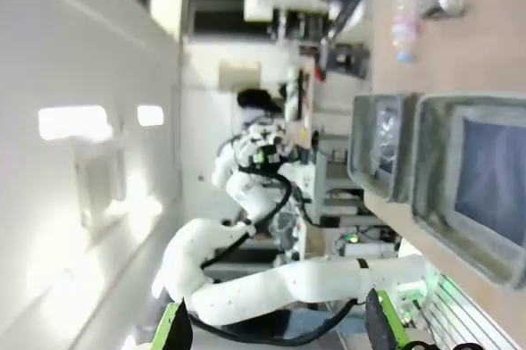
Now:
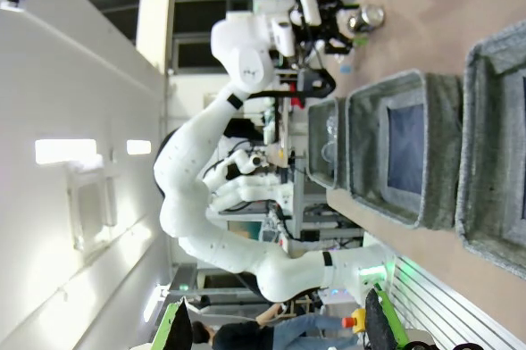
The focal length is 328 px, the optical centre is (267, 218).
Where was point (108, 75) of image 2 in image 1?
[120, 44]
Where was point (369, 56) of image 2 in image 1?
[437, 47]
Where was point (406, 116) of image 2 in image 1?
[491, 136]
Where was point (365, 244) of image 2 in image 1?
[404, 252]
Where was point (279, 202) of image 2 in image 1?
[299, 184]
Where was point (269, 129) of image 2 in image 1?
[291, 105]
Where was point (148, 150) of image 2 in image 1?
[161, 121]
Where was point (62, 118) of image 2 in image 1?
[70, 90]
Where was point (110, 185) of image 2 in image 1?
[120, 158]
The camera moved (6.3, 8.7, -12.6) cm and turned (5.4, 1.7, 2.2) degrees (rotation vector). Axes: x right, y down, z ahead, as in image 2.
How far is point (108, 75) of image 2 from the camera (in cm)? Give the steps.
In image 1: (120, 44)
Lens distortion: too large to triangulate
Estimated depth ≈ 314.9 cm
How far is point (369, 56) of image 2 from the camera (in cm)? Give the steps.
In image 1: (437, 47)
Lens distortion: too large to triangulate
Estimated depth ≈ 68.6 cm
